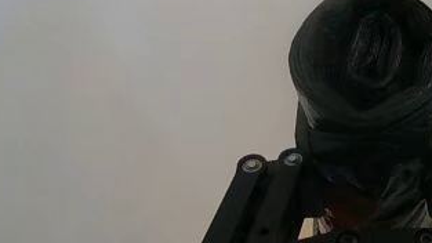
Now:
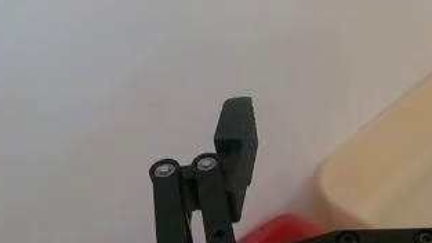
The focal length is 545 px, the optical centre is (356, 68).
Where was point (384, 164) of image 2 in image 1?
out of view
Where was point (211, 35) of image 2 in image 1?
[44, 161]
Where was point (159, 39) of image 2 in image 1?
out of view
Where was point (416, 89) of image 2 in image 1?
hidden
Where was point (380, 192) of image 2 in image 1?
out of view
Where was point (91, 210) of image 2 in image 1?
out of view
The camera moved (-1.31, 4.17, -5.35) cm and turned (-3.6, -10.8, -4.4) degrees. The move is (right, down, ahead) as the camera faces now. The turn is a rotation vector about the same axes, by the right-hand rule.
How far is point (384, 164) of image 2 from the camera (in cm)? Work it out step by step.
In image 1: out of view, so can't triangulate
Estimated depth ≈ 52.4 cm
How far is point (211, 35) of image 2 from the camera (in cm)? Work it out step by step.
In image 1: (44, 161)
Lens distortion: small
Without the rotation = (44, 161) rotated by (3.6, 10.8, 4.4) degrees = (166, 102)
Shift in y = 102 - 35 = 67 px
Pixels from centre = 102 - 68 = 34 px
Depth = (focal length · move down - pixels from centre · move ahead) / shift = (545 · 4.17 - 34 · (-5.35)) / 67 = (2272.65 - (-181.9)) / 67 = 2454.55 / 67 = 36.6 cm
